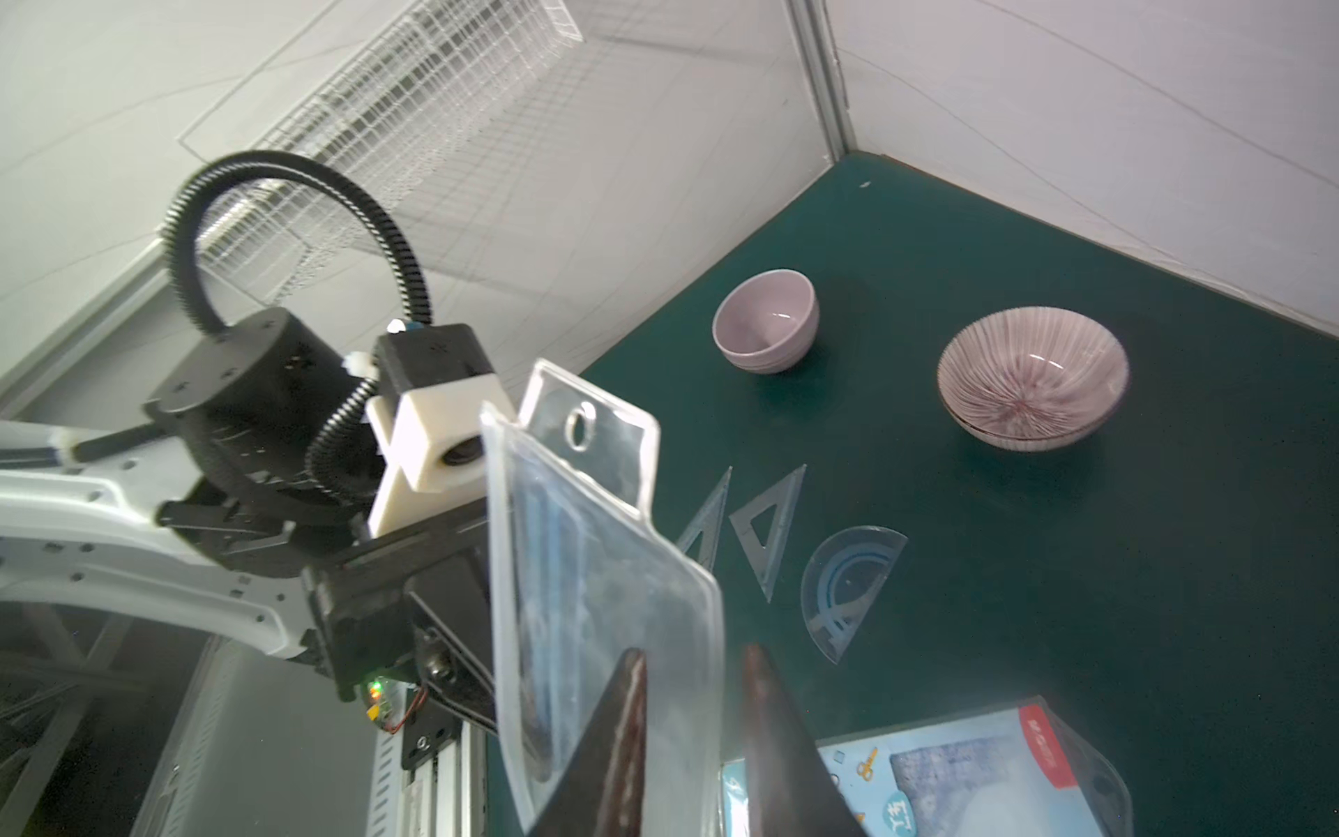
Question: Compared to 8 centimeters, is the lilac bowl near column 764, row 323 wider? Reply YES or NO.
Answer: YES

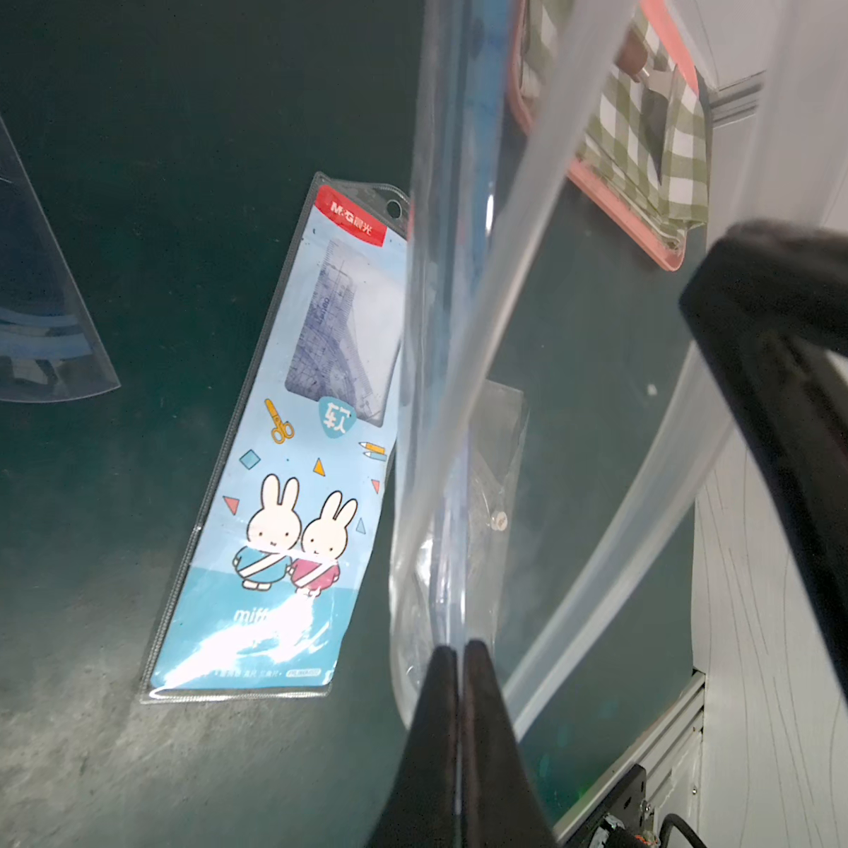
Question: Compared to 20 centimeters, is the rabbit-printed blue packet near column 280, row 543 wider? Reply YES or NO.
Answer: NO

